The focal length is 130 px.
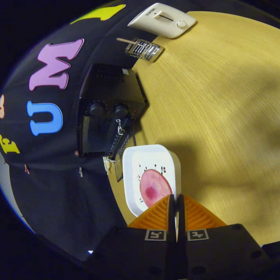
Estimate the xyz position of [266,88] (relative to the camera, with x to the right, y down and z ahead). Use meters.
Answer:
(0.160, -0.088, 0.093)

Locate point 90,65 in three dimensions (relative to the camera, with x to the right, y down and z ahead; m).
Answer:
(-0.298, -0.428, 0.508)

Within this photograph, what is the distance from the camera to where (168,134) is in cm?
29.2

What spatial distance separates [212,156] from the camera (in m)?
0.189

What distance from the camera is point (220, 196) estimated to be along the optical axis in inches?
6.73

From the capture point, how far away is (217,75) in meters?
0.162

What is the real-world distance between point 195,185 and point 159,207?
0.148m

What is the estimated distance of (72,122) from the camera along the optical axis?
81.1 centimetres

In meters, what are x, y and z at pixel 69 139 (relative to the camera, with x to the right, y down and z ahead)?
(-0.591, -0.012, 0.924)

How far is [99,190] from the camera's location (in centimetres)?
97.6

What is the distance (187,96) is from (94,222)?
1.151 meters

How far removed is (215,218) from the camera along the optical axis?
7.1 cm

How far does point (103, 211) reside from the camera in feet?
2.845

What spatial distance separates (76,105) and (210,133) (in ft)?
2.549

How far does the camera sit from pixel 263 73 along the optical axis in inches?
3.51

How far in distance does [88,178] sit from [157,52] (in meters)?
1.098

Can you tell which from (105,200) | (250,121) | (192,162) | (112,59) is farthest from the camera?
(105,200)

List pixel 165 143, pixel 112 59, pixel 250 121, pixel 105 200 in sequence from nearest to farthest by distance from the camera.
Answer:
1. pixel 250 121
2. pixel 165 143
3. pixel 112 59
4. pixel 105 200

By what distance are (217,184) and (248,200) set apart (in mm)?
68

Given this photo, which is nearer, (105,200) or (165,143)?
(165,143)

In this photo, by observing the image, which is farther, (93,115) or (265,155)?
(93,115)

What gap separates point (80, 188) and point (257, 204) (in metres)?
1.141

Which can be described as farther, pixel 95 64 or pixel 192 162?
pixel 95 64
